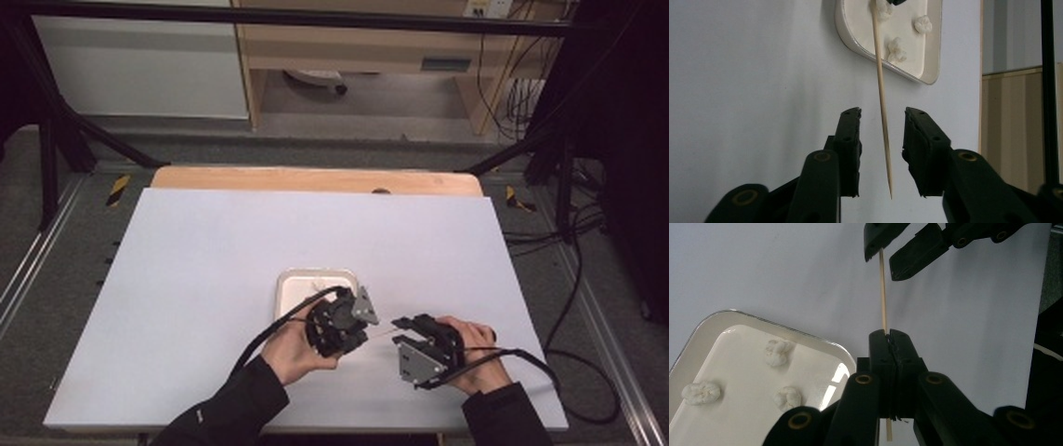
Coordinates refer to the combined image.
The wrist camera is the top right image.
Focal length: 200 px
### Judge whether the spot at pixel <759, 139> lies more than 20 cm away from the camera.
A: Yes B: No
B: No

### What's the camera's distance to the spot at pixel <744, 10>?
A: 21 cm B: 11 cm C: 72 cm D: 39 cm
B: 11 cm

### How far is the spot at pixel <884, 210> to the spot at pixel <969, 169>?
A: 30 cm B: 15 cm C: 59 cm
B: 15 cm

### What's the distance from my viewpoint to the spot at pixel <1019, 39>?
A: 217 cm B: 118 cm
B: 118 cm

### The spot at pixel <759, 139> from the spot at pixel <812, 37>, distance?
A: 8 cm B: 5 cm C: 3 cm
A: 8 cm

